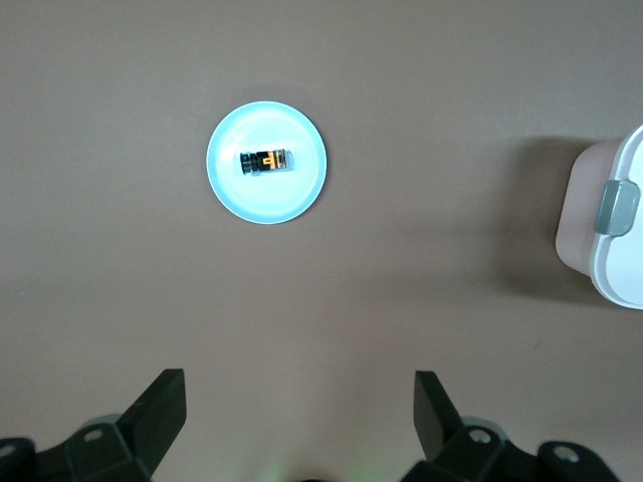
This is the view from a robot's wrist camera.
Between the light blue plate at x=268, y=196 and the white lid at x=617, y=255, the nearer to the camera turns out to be the white lid.
